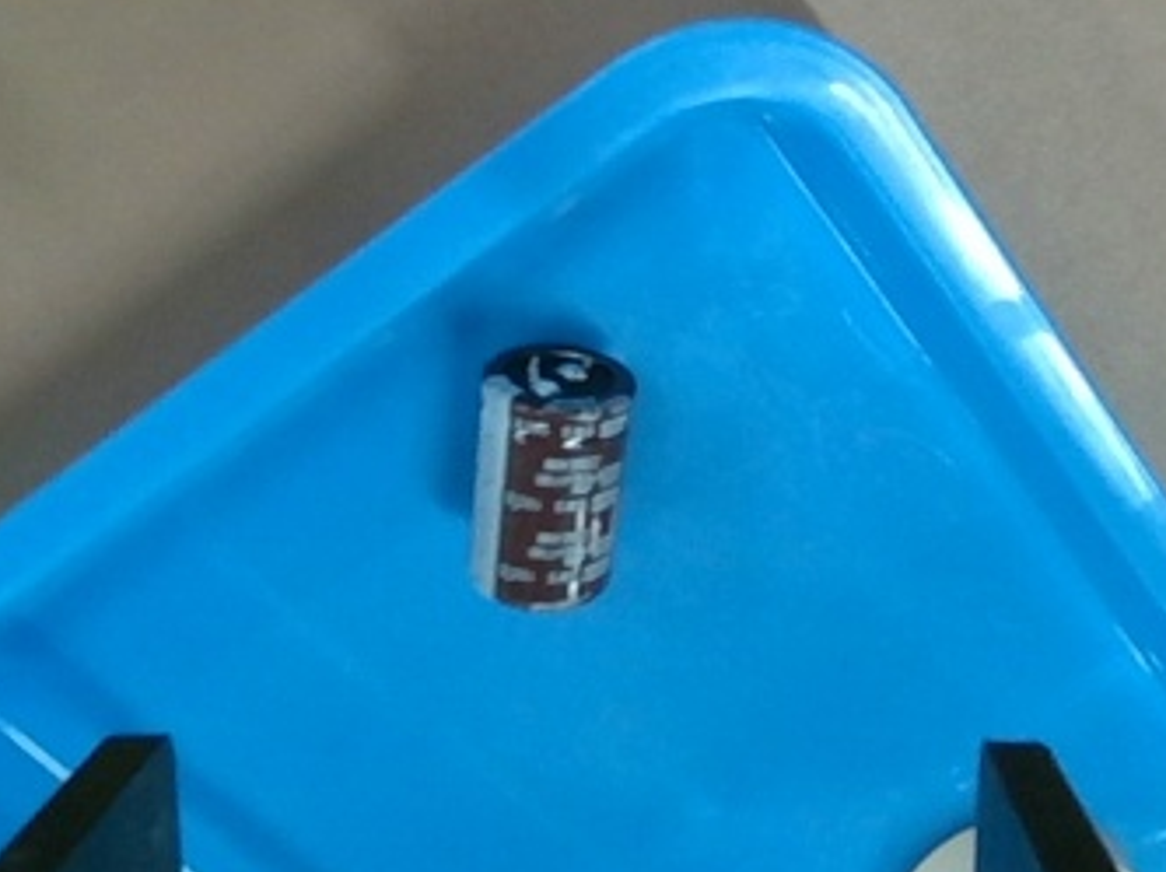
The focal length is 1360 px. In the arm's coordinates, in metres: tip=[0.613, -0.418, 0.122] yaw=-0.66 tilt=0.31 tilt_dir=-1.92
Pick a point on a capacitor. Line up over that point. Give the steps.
Capacitor: pixel (554, 400)
Spot straight below the gripper: (555, 446)
Error right in the image ≈ 0.000 m
Error up in the image ≈ 0.008 m
Image right, in the arm's axes = (cos(yaw), sin(yaw)) = (cos(-0.66), sin(-0.66)) = (0.790, -0.613)
Image up, in the arm's axes = (-sin(yaw), cos(yaw)) = (0.613, 0.790)
Move = error right * image right + error up * image up = 0.000 * (0.790, -0.613) + 0.008 * (0.613, 0.790) = (0.005, 0.006) m
Target = tip + move = (0.613, -0.418) + (0.005, 0.006) = (0.618, -0.412) m
Length of the move = sqrt(0.005^2 + 0.006^2) = 0.008 m
Lined up before moving (within 0.02 m)? 0.008 < 0.02, so yes
